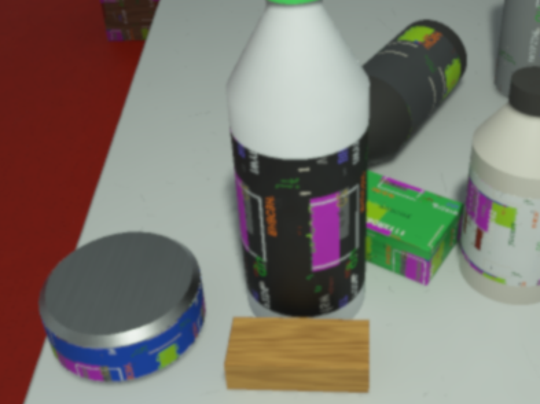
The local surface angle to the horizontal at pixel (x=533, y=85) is 1°.
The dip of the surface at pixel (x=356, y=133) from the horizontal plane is 90°.
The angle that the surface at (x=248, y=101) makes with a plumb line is 28°.
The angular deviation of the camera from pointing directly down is 51°.
